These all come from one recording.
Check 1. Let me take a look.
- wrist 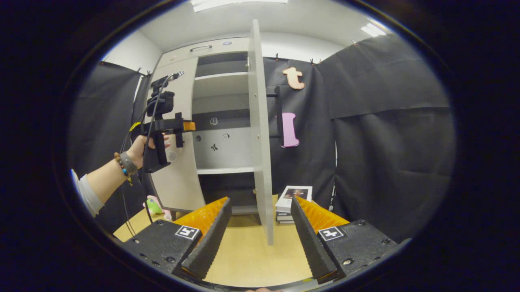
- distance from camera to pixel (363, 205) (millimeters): 652
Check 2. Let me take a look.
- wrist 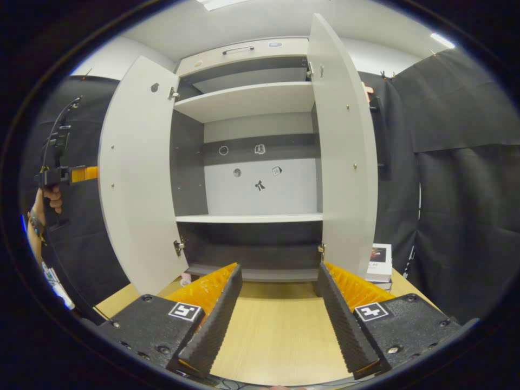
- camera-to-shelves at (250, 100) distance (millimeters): 514
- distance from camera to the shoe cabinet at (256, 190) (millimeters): 748
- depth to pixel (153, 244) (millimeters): 423
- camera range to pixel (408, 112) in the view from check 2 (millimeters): 648
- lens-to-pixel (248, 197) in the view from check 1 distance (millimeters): 654
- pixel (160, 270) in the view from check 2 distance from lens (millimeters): 430
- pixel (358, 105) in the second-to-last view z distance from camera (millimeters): 675
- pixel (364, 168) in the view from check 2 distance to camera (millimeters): 176
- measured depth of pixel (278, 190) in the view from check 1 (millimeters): 992
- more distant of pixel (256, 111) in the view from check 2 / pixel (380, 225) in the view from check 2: pixel (380, 225) in the view from check 2
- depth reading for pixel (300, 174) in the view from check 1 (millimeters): 1006
